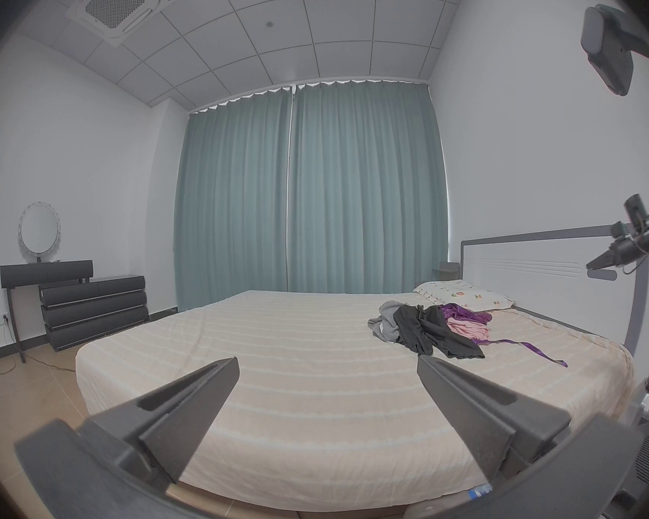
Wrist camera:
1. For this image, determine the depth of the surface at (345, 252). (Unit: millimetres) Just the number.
1949
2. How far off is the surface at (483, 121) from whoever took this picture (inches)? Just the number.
40.4
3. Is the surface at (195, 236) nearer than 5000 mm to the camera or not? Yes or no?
yes
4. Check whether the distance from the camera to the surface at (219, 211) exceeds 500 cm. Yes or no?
no
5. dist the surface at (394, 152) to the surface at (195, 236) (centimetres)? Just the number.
251.7
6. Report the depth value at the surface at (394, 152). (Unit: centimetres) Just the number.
186.3
